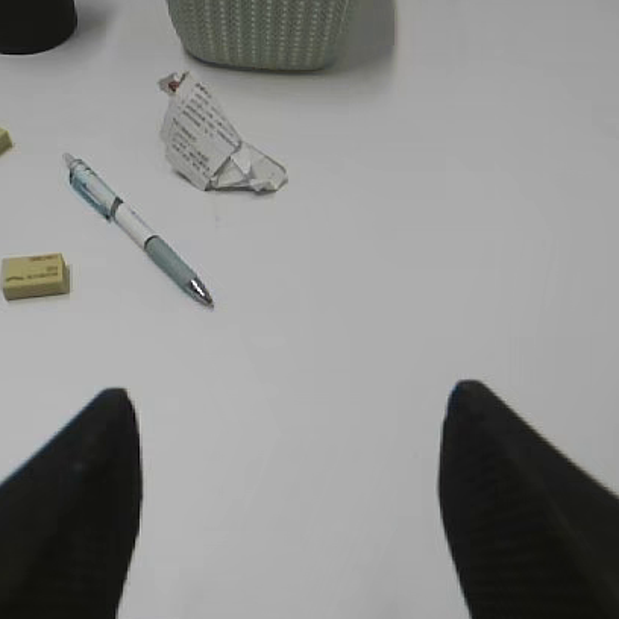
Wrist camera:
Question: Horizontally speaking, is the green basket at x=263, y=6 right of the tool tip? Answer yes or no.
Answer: no

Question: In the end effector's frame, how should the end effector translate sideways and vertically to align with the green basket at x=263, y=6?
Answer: left: 1.3 cm, up: 3.7 cm

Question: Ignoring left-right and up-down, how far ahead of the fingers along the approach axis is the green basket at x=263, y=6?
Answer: approximately 41.8 cm

